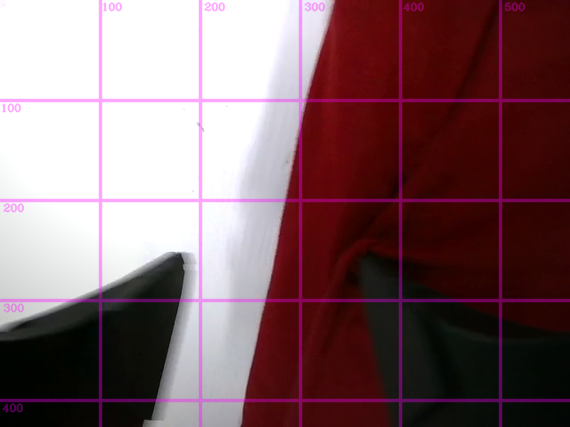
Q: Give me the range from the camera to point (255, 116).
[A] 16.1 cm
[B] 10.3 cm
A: [A]
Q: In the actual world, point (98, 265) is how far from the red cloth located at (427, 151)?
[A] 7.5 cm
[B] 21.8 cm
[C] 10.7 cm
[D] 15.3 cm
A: [B]
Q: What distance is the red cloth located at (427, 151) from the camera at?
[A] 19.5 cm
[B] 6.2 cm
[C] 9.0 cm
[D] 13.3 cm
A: [D]
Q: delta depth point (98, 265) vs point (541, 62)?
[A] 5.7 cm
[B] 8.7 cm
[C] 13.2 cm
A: [C]
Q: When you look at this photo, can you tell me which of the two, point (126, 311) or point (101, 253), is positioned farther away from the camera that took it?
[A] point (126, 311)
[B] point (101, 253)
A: [B]
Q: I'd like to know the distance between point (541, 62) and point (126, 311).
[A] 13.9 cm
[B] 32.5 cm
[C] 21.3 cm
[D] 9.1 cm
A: [A]
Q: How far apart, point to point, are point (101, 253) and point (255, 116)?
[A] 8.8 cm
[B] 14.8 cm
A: [B]
